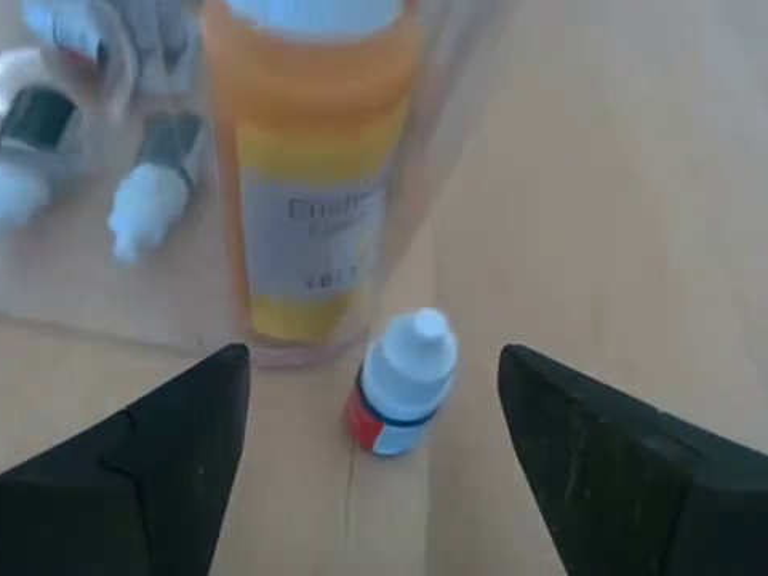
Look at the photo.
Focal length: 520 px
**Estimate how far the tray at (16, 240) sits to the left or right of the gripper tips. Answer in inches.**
The off-center distance of the tray at (16, 240) from the gripper centerline is 4.0 in to the left.

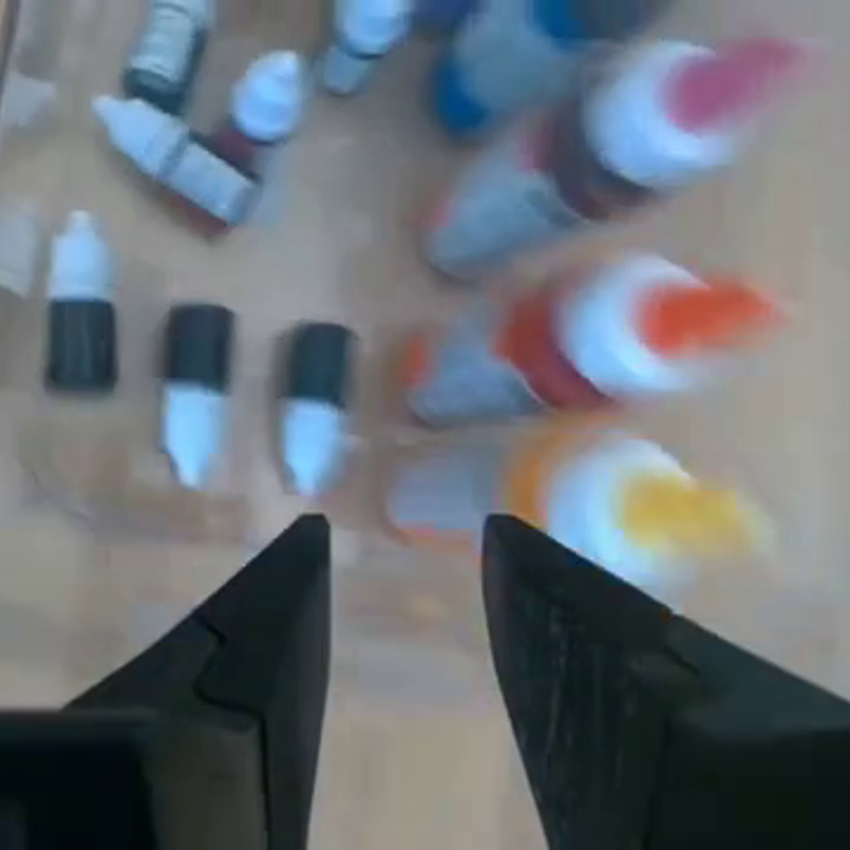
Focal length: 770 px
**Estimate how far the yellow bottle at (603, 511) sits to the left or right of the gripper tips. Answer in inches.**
The off-center distance of the yellow bottle at (603, 511) from the gripper centerline is 1.7 in to the right.

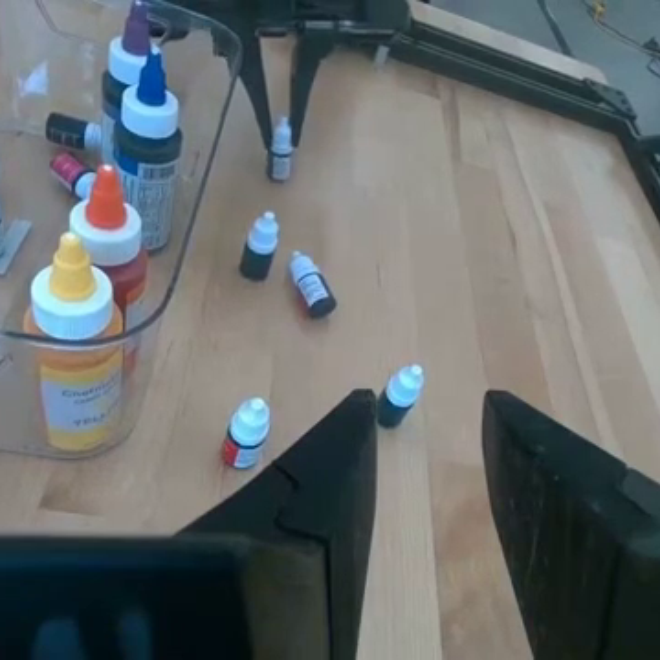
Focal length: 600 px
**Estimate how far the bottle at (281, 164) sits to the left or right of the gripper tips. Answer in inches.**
The off-center distance of the bottle at (281, 164) from the gripper centerline is 3.1 in to the left.

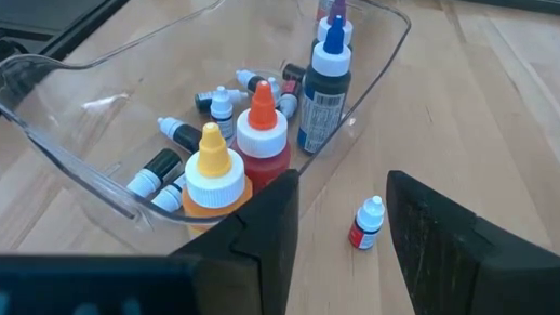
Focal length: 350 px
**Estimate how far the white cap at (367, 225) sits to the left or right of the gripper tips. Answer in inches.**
The off-center distance of the white cap at (367, 225) from the gripper centerline is 1.0 in to the right.

